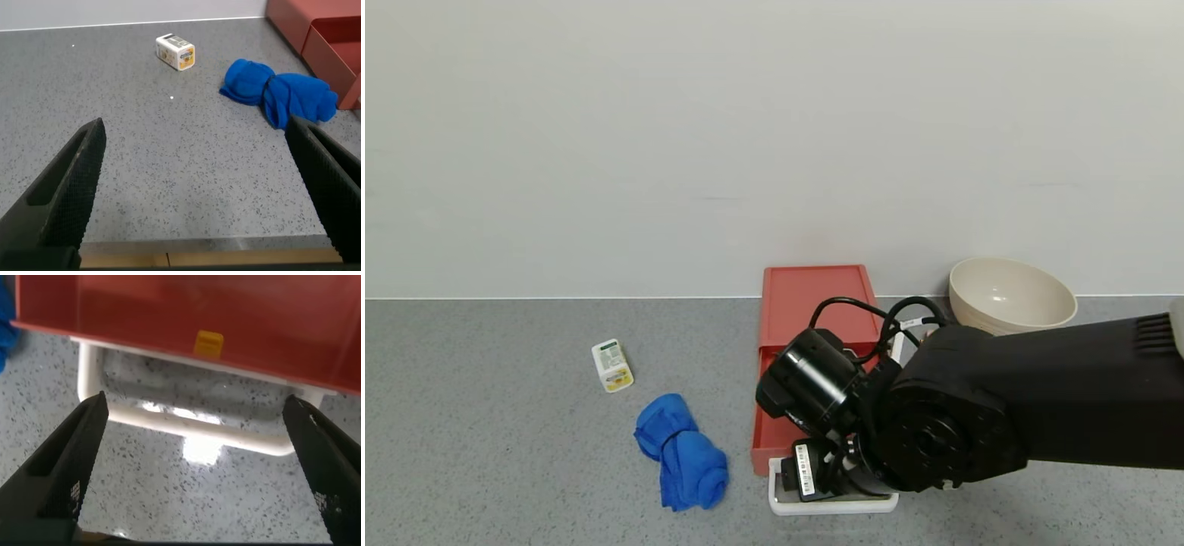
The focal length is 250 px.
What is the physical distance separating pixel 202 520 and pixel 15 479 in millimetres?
180

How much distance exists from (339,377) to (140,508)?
19.2cm

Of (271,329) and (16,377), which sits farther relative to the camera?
(16,377)

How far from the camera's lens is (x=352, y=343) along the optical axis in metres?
0.163

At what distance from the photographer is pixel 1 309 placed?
14.8 cm

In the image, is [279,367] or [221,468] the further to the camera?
[221,468]

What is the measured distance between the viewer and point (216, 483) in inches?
8.23

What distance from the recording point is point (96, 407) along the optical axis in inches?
4.48

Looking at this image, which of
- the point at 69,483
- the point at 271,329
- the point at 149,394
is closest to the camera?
the point at 69,483

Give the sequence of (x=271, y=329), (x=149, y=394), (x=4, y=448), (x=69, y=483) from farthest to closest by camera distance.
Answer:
1. (x=4, y=448)
2. (x=149, y=394)
3. (x=271, y=329)
4. (x=69, y=483)

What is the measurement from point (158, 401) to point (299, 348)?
10.8cm

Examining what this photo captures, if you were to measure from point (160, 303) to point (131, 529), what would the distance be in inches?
7.83

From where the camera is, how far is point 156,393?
0.620 ft

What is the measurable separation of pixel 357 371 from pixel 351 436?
6.1cm

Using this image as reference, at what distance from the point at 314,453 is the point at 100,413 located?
96 mm

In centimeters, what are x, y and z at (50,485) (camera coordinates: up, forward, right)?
(-2.3, 7.4, -4.0)

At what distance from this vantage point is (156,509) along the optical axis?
0.725 feet

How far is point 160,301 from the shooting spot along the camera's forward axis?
0.552 feet

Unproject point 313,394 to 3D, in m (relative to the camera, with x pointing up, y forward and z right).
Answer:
(0.009, 0.147, 0.079)

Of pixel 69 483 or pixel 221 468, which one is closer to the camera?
pixel 69 483

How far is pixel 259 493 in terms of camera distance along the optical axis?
8.25 inches

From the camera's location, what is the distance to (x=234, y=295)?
0.540 ft

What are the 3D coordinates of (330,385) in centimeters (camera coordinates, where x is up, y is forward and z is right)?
(1.2, 11.2, 6.9)
